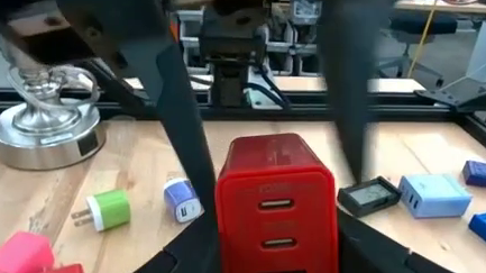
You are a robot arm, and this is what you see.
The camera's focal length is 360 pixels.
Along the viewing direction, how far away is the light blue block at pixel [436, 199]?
14.1 in.
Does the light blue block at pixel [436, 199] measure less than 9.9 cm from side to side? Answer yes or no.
Yes.
